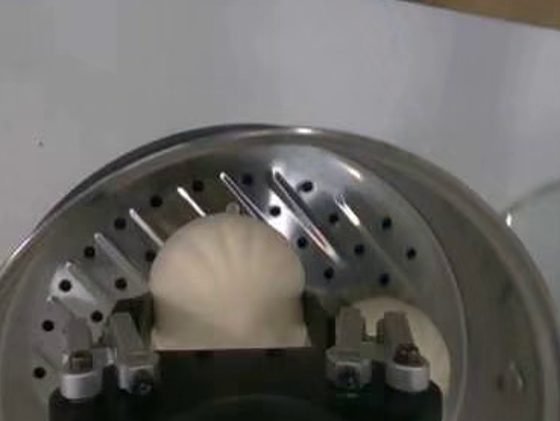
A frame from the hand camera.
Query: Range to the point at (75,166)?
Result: roughly 39.2 cm
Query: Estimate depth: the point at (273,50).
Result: roughly 42.2 cm
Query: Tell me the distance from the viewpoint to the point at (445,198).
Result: roughly 24.4 cm
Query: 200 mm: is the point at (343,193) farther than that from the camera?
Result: yes
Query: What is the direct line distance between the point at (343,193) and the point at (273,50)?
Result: roughly 18.2 cm
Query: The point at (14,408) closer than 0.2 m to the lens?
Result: no
